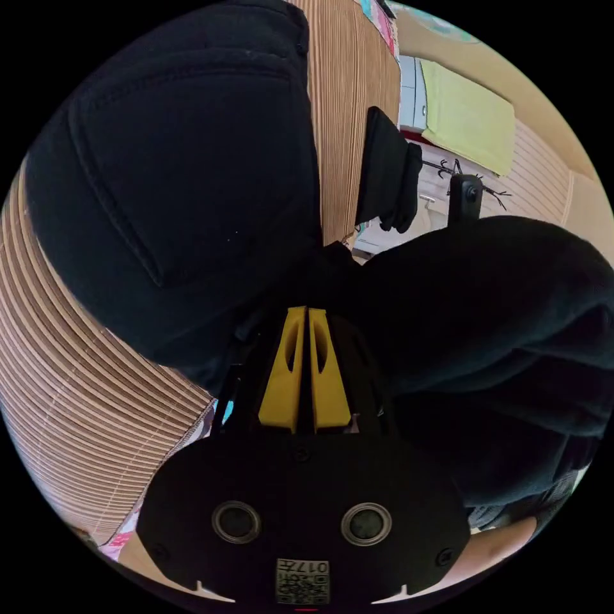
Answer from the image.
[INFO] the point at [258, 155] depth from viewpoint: 13 cm
